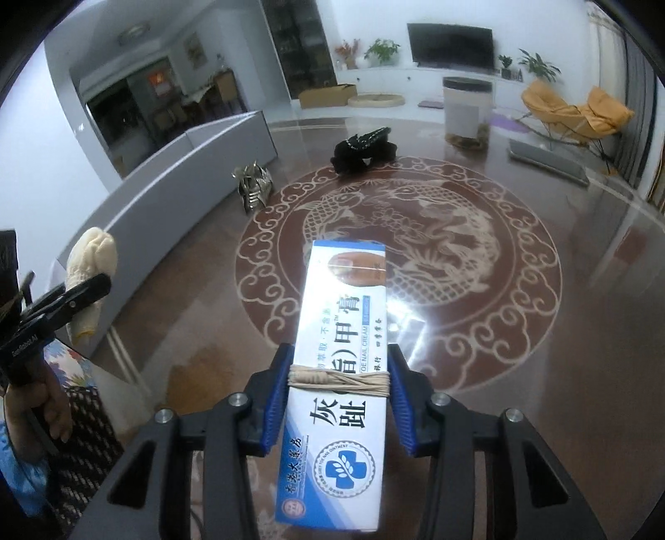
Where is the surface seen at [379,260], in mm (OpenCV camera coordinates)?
(22, -13, 137)

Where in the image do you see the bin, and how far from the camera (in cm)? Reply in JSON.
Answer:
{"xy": [178, 199], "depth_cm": 31.5}

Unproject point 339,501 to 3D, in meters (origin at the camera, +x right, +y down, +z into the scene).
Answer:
(0.001, 0.082, 0.071)

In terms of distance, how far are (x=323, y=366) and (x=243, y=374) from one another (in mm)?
126

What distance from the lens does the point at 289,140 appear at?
0.503m

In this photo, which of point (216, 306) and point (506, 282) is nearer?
point (506, 282)

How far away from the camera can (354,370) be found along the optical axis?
103 mm

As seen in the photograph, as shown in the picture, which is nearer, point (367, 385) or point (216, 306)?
point (367, 385)

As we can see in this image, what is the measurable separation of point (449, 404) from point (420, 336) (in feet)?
0.394

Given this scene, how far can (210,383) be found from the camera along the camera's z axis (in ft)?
0.646

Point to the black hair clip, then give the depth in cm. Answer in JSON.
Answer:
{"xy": [363, 149], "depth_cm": 33.0}

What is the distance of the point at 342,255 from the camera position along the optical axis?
139 millimetres

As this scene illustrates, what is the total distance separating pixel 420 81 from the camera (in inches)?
76.88

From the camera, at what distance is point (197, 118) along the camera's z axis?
3152 millimetres

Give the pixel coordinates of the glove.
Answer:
[89,266]

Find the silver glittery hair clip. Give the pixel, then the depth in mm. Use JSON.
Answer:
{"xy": [251, 189], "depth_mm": 337}

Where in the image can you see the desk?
(582, 257)

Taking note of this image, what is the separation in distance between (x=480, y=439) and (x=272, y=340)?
7.17 inches

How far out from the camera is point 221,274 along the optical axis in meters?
0.277

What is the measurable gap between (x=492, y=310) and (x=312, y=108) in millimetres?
3258

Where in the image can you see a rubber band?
(338, 378)

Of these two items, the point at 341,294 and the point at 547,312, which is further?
the point at 547,312

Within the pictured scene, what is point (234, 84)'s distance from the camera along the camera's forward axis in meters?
2.896
